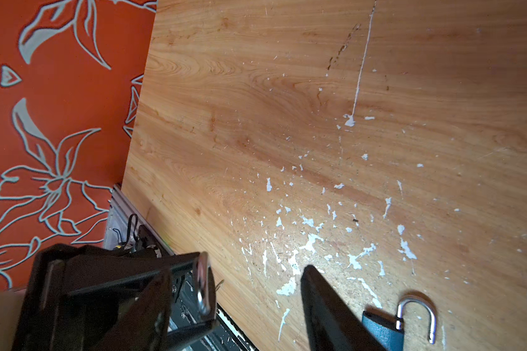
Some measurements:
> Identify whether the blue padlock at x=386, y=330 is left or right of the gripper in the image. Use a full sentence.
From the hand's current position, the blue padlock at x=386, y=330 is to the right.
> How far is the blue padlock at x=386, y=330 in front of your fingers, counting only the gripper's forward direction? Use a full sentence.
Projected onto the approach axis, the distance from the fingertips to the blue padlock at x=386, y=330 comes to 5.6 cm.
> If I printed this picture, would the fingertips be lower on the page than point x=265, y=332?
No.
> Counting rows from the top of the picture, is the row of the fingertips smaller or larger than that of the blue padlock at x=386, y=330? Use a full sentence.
The row number is smaller for the fingertips.
